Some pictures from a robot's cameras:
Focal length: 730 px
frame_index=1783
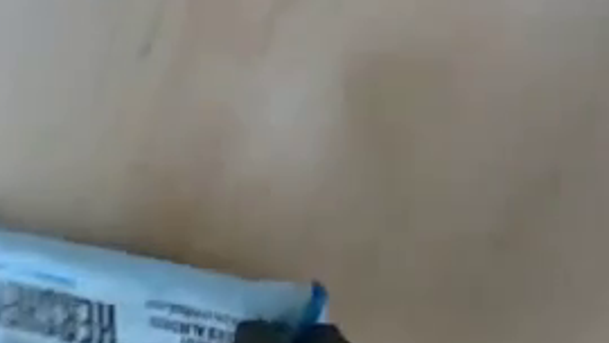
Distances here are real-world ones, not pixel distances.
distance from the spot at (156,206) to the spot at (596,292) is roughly 7 cm
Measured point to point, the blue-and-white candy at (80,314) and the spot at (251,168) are 4 cm apart.
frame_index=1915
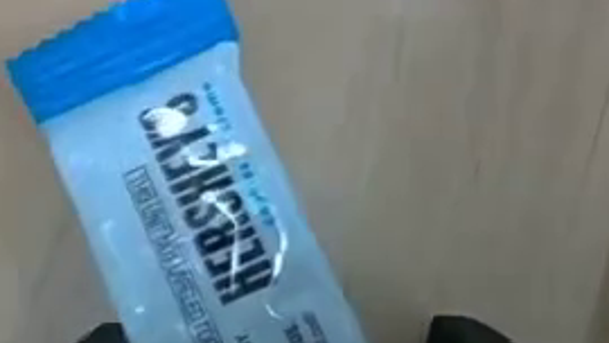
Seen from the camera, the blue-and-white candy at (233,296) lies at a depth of 10 cm.
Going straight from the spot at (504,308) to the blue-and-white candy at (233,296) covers 4 cm.
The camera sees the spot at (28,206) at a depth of 11 cm.
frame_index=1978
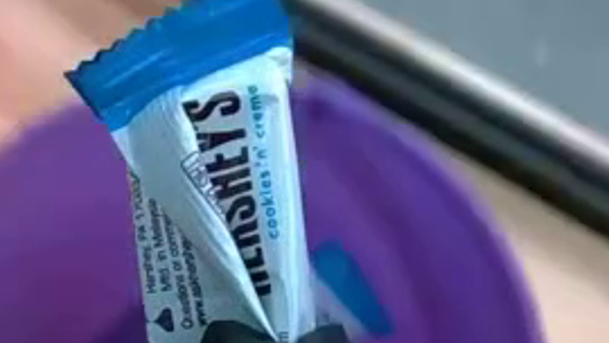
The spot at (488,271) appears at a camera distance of 18 cm.
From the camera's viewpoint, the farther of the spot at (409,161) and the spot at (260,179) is the spot at (409,161).
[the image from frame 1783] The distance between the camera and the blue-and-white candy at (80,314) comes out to 12 cm.
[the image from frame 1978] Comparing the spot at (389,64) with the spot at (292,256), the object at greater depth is the spot at (389,64).
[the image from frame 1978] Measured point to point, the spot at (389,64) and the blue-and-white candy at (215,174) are 22 cm apart.
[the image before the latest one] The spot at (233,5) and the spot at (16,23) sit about 3 cm from each other.
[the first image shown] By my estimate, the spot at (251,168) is 13 cm from the camera.
